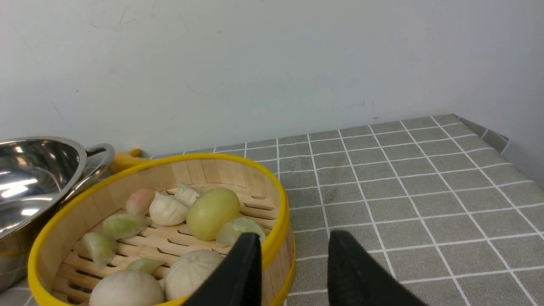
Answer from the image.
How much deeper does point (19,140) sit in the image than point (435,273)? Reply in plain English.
Point (19,140) is 170 mm farther back.

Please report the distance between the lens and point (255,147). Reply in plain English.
About 575 mm.

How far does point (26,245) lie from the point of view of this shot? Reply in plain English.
Roughly 344 mm.

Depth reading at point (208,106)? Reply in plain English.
Somewhere near 565 mm.

